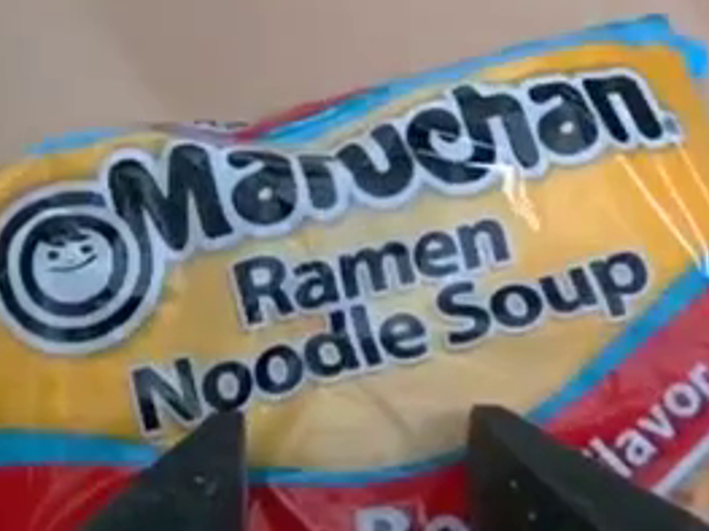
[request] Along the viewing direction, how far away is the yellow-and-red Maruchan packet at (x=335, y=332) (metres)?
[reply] Approximately 0.107 m.
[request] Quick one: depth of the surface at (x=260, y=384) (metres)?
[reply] Approximately 0.104 m.
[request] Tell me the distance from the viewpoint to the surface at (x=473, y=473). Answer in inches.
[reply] Approximately 4.2 in.
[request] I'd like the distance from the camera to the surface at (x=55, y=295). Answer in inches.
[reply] Approximately 4.1 in.
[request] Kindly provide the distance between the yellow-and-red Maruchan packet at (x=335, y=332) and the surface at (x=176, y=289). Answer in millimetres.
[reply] Approximately 20 mm.
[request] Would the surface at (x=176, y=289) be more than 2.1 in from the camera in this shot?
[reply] Yes.
